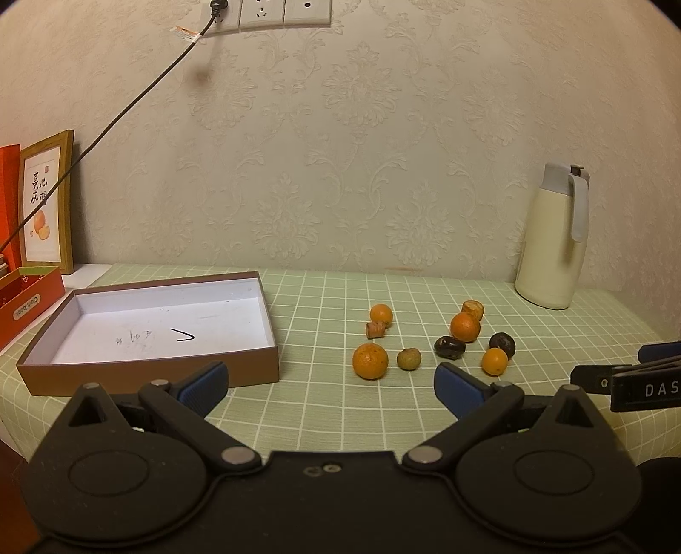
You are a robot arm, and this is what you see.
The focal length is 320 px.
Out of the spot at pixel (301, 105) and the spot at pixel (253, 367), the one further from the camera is the spot at pixel (301, 105).
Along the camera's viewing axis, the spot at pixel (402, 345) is 40.6 centimeters out.
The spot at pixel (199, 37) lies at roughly 40.3 centimeters from the camera.
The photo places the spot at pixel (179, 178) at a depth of 56.9 centimeters.
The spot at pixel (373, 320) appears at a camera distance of 43.8 centimeters.
